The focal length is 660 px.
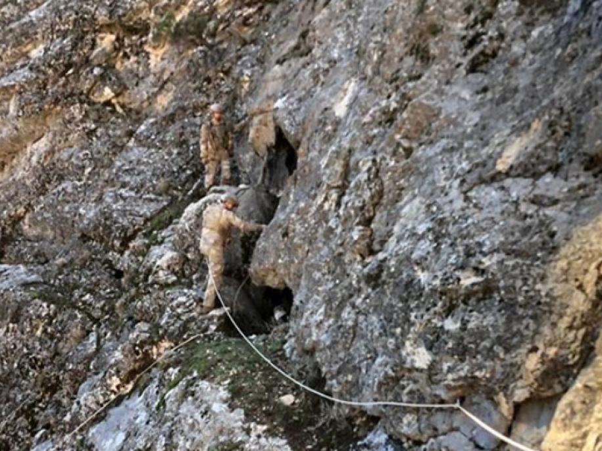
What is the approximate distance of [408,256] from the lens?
5900mm

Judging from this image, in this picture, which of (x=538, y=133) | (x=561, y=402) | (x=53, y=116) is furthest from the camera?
(x=53, y=116)

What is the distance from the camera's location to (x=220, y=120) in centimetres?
1209

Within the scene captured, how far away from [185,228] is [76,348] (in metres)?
2.52

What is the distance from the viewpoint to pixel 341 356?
21.3 ft

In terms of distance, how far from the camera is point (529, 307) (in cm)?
468

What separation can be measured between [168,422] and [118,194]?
21.1 ft

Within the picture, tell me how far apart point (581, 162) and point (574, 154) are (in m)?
0.10

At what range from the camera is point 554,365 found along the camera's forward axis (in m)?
4.39

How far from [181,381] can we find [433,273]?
3.79 metres

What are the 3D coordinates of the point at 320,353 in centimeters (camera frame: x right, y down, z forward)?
(20, 134, 685)

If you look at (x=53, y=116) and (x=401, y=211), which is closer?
(x=401, y=211)

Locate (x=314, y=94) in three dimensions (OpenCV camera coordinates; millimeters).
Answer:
(199, -1940, 9739)

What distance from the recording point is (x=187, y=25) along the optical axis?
47.3 feet

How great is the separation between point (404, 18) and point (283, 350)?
13.8 ft

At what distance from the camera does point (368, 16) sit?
29.5 ft

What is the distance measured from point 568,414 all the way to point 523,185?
1896 mm

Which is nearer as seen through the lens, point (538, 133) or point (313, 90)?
point (538, 133)

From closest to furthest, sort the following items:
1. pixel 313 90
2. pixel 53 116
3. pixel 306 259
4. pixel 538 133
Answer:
pixel 538 133 → pixel 306 259 → pixel 313 90 → pixel 53 116

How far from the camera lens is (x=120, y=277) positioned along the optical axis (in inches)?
456

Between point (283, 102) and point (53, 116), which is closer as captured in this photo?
point (283, 102)

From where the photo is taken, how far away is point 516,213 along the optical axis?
202 inches

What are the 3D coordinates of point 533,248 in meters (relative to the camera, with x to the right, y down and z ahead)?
(1.74, 0.17, 4.81)
